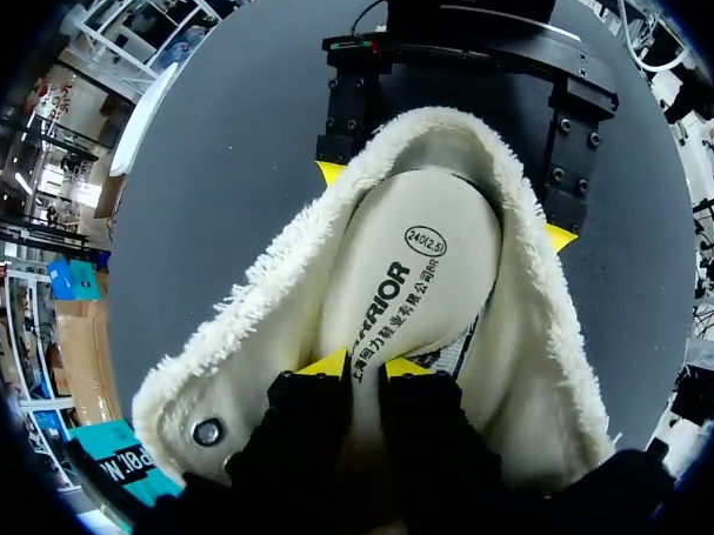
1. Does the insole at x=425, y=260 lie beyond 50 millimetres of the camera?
Yes.
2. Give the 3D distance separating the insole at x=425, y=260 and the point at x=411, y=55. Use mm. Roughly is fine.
92 millimetres.
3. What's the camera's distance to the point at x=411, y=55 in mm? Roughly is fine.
78 millimetres.
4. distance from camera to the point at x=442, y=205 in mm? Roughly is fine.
92 millimetres.
